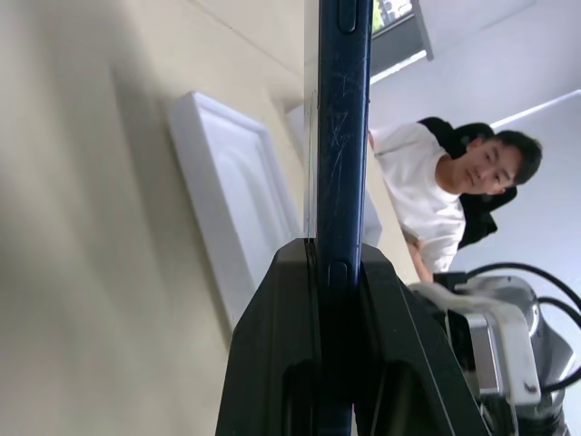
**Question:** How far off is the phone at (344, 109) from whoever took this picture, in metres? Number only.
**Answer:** 0.070

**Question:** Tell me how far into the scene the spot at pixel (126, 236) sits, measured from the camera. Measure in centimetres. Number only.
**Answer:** 15.5

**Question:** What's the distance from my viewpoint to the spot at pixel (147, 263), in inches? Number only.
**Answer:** 6.3

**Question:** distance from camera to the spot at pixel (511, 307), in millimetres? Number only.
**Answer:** 179

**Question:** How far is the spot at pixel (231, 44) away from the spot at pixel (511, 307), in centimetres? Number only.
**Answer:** 28.5

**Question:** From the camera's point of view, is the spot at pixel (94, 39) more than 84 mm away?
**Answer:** Yes

